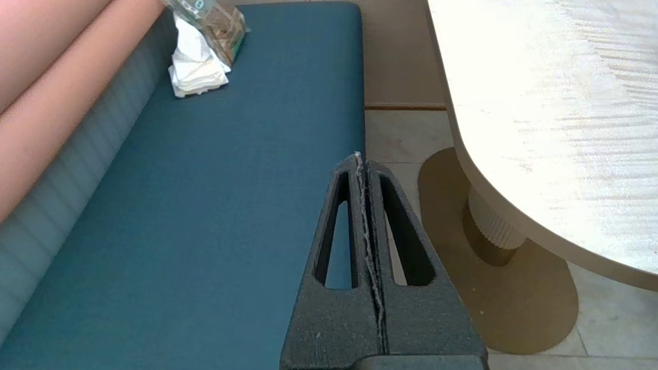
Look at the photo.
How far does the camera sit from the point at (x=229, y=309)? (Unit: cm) Approximately 61.5 cm.
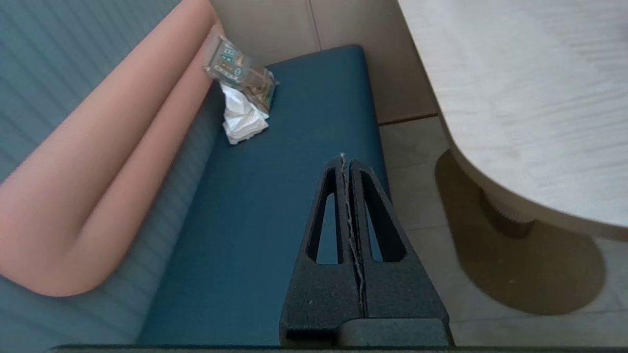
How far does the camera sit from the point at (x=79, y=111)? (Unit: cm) Approximately 63.7 cm.
